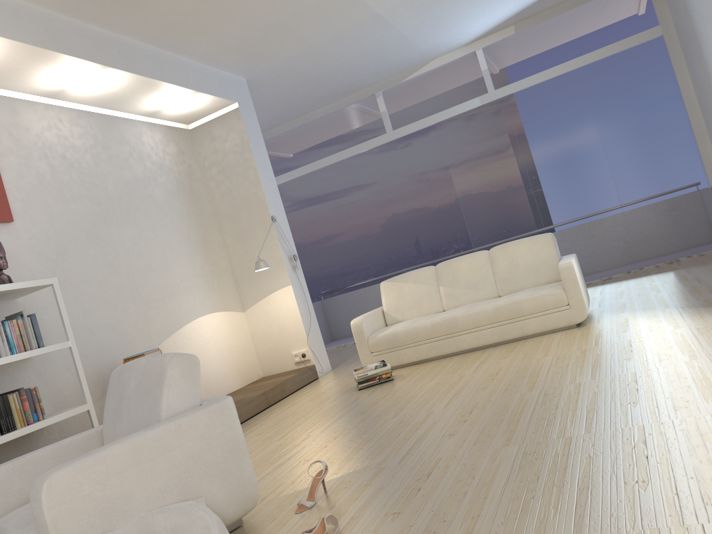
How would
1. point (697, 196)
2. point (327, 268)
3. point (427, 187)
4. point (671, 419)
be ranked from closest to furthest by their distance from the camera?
point (671, 419)
point (697, 196)
point (327, 268)
point (427, 187)

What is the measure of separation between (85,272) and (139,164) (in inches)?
58.4

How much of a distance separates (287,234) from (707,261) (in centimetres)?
476

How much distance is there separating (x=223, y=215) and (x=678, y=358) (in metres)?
5.13

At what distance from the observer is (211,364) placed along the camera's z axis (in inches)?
252

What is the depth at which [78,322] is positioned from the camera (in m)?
5.05

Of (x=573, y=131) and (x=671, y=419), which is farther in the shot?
(x=573, y=131)

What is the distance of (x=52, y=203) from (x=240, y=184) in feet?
7.48

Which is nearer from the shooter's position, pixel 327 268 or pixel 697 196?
pixel 697 196

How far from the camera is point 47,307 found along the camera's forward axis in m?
4.83

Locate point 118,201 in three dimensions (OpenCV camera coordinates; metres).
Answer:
(-2.25, -0.62, 5.85)

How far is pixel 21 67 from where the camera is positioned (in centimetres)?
475

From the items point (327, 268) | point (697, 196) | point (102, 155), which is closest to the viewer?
point (102, 155)

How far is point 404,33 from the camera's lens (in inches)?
289

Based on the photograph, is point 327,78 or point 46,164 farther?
point 327,78

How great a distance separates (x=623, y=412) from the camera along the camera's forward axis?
2795mm

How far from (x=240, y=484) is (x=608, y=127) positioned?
6.95 meters

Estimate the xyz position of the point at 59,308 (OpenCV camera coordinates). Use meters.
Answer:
(-2.11, 0.29, 4.38)

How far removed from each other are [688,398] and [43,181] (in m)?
4.90

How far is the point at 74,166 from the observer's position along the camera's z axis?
18.0 feet

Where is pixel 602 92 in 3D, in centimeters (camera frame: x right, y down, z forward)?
(315, -224, 788)

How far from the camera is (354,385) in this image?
18.7 feet

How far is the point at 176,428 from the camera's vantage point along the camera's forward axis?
2.56 meters
